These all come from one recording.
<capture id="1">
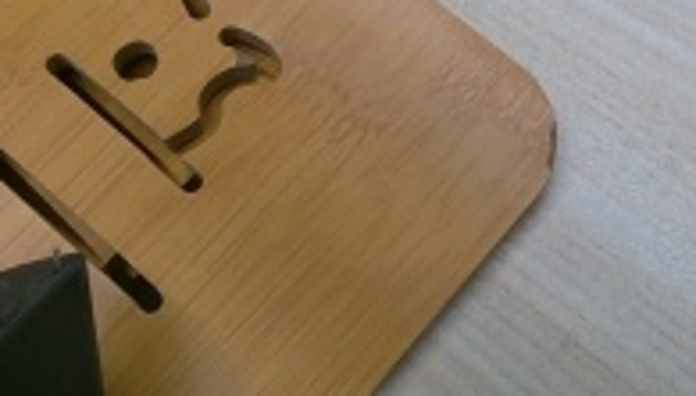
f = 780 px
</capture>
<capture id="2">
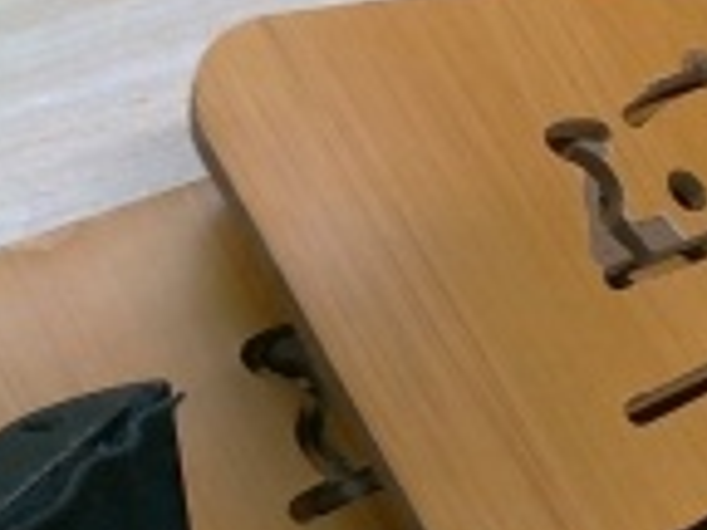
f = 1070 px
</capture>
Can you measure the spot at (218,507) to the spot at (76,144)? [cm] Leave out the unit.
5.4
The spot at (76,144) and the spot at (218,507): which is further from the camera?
spot at (76,144)
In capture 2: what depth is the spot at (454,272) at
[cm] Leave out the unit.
11.5
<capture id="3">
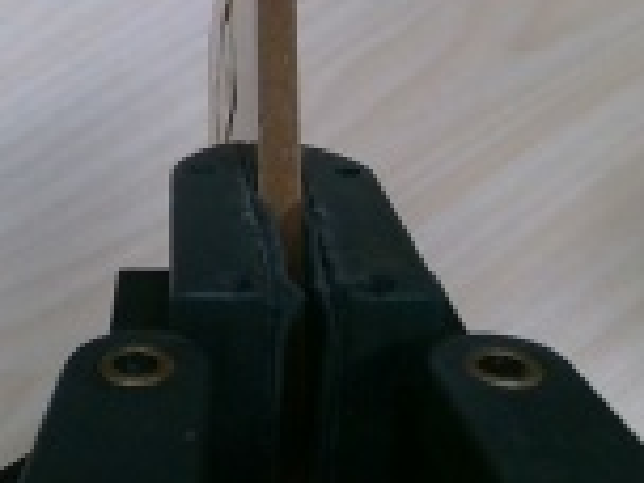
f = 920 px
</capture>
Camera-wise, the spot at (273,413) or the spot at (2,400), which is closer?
spot at (273,413)
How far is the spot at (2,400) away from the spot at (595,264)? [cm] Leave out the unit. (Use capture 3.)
19.5
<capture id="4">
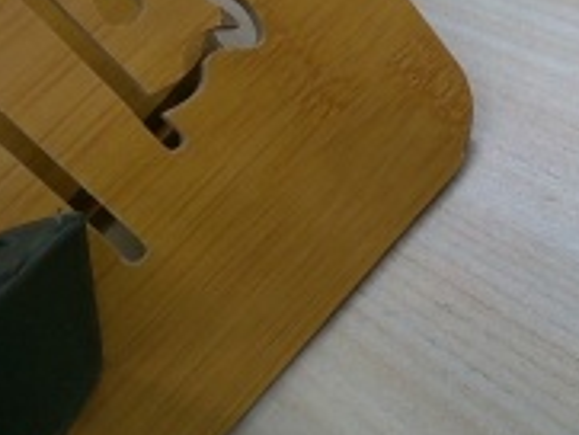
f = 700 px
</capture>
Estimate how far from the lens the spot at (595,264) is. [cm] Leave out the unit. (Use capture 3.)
32.0
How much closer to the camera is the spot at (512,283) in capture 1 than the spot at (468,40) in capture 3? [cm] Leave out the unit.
22.8
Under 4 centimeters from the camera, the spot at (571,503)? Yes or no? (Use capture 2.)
no
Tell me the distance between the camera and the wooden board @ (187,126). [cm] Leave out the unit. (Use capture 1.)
10.7
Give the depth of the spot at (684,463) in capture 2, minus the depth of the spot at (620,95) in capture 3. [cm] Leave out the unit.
-23.2
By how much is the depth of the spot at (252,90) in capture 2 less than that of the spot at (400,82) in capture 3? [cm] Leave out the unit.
20.2
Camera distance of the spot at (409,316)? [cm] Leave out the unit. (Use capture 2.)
11.1
